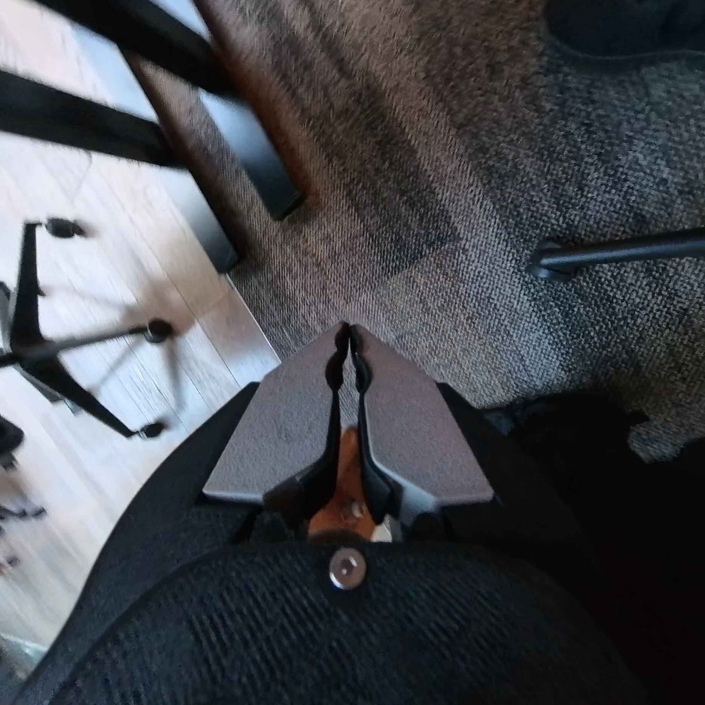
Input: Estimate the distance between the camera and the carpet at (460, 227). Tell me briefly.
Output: I'd say 19.7 inches.
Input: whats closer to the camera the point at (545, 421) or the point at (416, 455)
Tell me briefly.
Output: The point at (416, 455), by the look of it.
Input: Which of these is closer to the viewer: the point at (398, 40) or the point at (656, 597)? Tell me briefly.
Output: the point at (656, 597)
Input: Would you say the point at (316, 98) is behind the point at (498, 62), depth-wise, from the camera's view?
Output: yes
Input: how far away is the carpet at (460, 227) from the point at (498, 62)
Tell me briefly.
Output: About 8.2 inches.
